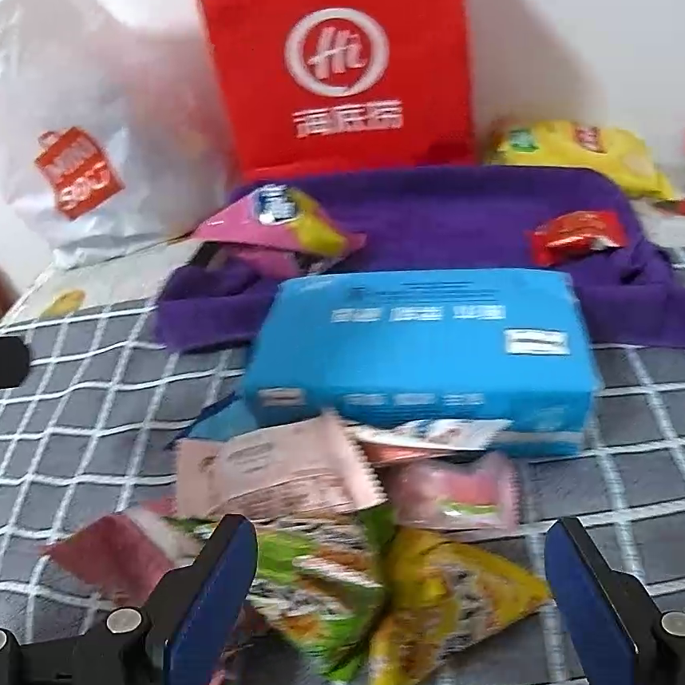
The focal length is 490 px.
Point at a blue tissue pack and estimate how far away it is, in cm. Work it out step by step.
Pixel: (422, 355)
Endpoints: (251, 346), (597, 367)
Apparent span = sqrt((597 - 251)^2 + (367 - 346)^2) = 347 px
True span: about 15.7 cm
Distance from the camera = focal length * true span / apparent span = 490 * 15.7 / 347 = 22.2 cm
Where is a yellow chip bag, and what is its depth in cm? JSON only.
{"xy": [575, 159], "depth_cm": 41.1}
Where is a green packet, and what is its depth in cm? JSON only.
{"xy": [327, 587], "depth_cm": 15.2}
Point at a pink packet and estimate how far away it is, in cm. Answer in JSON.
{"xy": [271, 473], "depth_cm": 17.7}
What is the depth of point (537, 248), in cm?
34.3
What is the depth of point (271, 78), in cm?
36.0
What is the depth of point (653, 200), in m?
0.422
